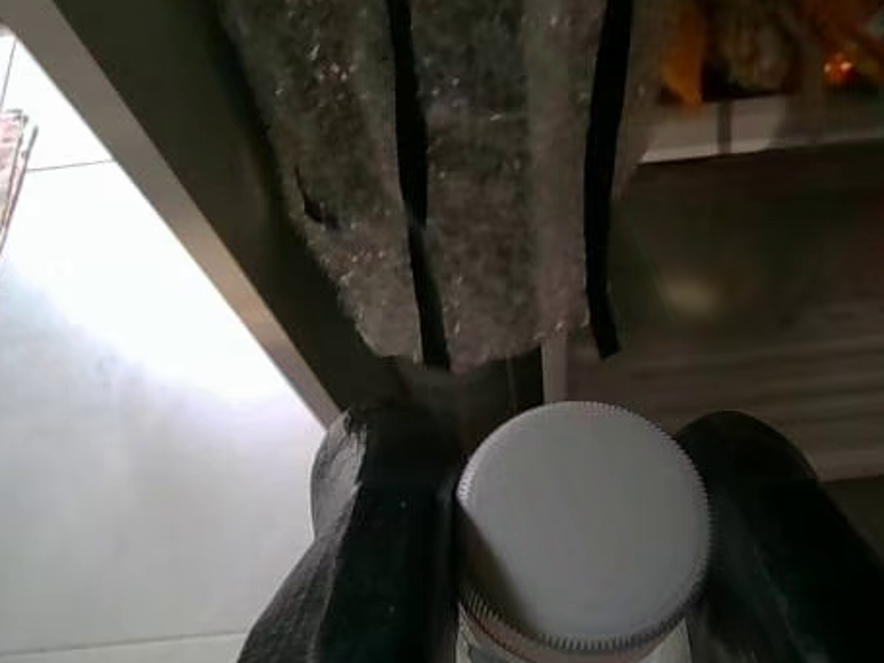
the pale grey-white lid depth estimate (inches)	3.1
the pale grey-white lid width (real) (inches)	0.9
